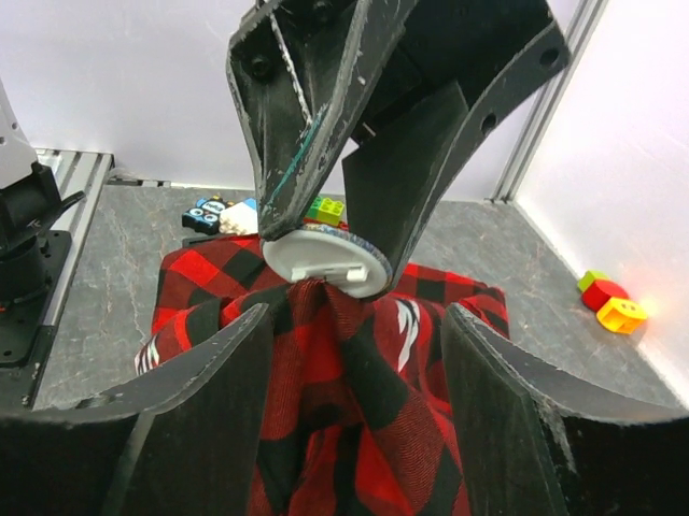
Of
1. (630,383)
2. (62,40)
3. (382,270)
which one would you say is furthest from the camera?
(62,40)

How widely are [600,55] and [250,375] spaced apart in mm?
825

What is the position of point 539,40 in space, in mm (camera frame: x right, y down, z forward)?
(71, -79, 165)

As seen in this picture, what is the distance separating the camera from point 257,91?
167mm

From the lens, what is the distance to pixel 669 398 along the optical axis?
1.857 feet

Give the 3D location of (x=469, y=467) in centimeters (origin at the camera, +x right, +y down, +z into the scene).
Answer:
(3.1, 5.1, 11.2)

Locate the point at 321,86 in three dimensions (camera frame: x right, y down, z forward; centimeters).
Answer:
(-0.7, -5.5, 14.9)

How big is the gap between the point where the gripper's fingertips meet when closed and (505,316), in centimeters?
49.9

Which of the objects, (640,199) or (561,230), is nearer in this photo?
(640,199)

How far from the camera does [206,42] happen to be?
66.8 cm

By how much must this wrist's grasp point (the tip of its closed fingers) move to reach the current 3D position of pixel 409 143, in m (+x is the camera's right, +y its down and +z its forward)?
(0.021, -0.060, 0.025)

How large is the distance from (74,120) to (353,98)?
0.716m

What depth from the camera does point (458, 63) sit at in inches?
6.64

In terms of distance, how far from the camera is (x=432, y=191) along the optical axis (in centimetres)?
16.4

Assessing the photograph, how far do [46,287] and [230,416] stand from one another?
1.601 feet

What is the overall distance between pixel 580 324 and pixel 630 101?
0.339 m

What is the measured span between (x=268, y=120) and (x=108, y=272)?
18.42 inches

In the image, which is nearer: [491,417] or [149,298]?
[491,417]

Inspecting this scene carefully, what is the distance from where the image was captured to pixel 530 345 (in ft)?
1.917

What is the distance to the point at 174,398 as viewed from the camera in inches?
3.03

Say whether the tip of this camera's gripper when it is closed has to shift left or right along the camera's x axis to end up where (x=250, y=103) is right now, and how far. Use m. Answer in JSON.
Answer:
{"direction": "left", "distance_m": 0.037}

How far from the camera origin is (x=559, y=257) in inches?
30.13

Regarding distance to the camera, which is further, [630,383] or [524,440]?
[630,383]

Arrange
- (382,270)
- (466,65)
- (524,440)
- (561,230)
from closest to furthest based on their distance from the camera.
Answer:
(524,440) → (382,270) → (466,65) → (561,230)

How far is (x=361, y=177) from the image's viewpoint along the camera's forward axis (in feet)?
0.598

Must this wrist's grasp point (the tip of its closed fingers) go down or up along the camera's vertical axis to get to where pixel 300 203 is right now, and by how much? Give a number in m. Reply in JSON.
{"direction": "up", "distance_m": 0.033}

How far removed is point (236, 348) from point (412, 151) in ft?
0.336
